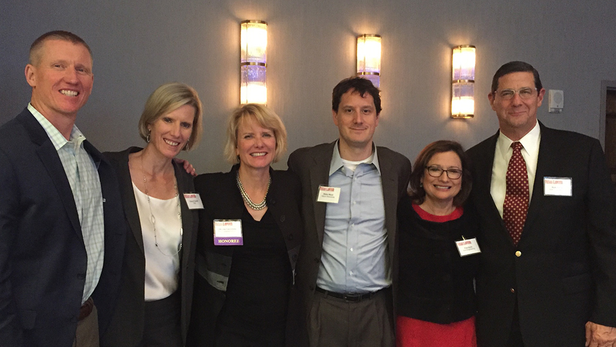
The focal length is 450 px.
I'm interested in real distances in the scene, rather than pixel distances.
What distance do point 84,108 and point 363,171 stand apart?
1910 mm

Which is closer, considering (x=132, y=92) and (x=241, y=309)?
(x=241, y=309)

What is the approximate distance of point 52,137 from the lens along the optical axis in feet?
5.62

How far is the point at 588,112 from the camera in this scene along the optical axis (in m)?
4.66

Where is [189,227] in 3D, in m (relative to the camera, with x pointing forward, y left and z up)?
(2.14, 0.56, -0.26)

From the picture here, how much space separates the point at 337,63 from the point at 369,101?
1.43 meters

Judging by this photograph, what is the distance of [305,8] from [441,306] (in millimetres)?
2511

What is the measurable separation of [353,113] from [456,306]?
1.10m

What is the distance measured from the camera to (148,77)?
10.4 ft

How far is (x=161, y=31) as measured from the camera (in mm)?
3195

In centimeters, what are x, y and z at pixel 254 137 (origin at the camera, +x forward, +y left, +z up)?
(226, 27, 18)

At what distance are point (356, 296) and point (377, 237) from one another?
0.32m

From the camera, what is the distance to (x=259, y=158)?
7.36 ft

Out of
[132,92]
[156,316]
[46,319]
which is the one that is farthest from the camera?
[132,92]

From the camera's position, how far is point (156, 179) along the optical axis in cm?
222

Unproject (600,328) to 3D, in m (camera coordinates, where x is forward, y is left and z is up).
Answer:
(2.12, -1.37, -0.73)

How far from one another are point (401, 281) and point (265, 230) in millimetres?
763

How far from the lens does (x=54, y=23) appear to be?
9.45ft

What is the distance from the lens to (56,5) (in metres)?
2.88

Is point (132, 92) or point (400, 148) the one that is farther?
point (400, 148)

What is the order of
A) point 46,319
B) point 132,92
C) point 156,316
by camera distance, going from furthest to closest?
1. point 132,92
2. point 156,316
3. point 46,319

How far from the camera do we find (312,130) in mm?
3717

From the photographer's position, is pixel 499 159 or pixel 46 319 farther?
pixel 499 159
